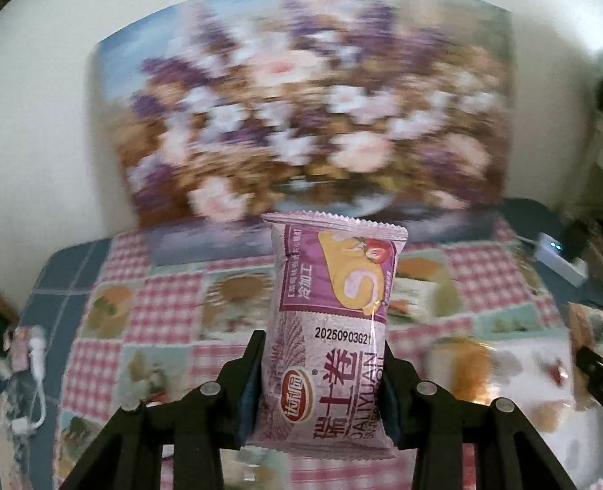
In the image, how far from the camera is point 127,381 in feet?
0.922

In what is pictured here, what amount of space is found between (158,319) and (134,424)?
342 millimetres

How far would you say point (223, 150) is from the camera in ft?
1.092

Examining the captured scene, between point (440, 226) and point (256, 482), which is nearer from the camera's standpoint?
point (256, 482)

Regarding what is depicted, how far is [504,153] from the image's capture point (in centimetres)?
31.1

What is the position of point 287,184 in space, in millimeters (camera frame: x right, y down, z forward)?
(-19, -81, 357)

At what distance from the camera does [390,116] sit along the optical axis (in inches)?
12.01

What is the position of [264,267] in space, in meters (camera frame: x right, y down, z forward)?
(-0.055, 0.033, 0.396)

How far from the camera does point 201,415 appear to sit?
0.059 metres

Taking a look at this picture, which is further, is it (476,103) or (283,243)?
(476,103)

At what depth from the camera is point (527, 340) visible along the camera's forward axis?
0.247 metres

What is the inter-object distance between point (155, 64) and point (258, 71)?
14.4 centimetres

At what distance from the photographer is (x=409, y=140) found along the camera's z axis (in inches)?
12.56

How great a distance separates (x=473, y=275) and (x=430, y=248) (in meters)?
0.080

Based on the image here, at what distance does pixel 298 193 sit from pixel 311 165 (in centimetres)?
4.2

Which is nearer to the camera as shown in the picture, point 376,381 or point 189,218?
point 376,381

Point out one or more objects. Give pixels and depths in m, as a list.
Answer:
- tray (525, 362): 0.232 m
- purple cake-roll packet (332, 327): 0.083 m

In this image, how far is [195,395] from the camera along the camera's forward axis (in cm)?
6.7
